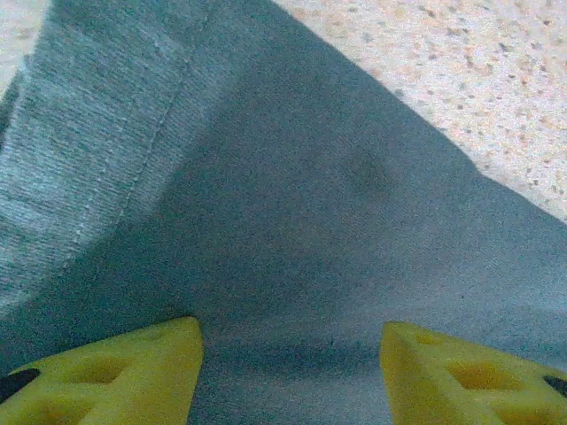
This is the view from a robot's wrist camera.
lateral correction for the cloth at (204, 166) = left
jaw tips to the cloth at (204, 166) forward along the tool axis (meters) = 0.02
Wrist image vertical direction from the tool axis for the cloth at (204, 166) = up
